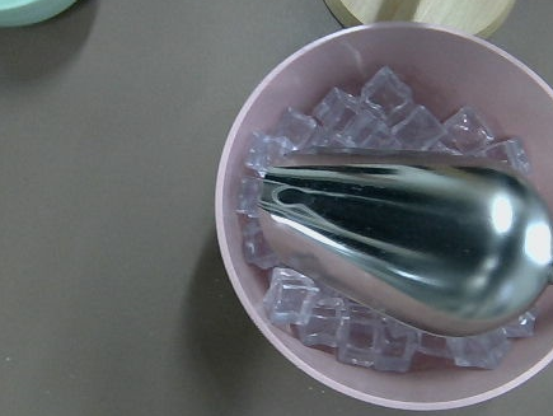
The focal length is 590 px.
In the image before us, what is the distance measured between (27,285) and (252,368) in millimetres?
150

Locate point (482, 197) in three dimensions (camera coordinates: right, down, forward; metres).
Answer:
(0.098, -0.005, 0.280)

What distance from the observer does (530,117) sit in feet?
1.099

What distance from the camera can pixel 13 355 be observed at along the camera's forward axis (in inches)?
14.13

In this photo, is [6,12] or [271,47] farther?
[271,47]

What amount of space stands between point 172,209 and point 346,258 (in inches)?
5.58

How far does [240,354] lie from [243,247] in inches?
3.38

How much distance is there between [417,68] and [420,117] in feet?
0.096

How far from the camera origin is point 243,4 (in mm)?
423

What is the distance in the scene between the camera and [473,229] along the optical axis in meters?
0.276

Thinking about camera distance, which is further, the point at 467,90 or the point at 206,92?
the point at 206,92

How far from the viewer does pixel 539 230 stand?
0.277 m

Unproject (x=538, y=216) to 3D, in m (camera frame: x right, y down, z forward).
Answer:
(0.125, 0.004, 0.280)

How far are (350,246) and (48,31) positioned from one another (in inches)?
10.50

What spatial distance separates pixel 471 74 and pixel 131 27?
0.753 feet

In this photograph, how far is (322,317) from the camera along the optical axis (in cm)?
32.2

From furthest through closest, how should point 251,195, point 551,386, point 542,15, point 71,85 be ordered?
point 542,15
point 71,85
point 551,386
point 251,195

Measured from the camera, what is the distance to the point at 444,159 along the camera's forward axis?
30.1 centimetres

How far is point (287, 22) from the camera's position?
422 millimetres

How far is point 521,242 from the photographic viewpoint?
27.5 centimetres

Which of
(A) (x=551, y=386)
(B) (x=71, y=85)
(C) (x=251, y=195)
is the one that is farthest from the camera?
(B) (x=71, y=85)

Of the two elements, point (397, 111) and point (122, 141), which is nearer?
point (397, 111)

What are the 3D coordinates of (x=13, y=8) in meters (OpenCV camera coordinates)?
(-0.154, -0.117, 0.352)
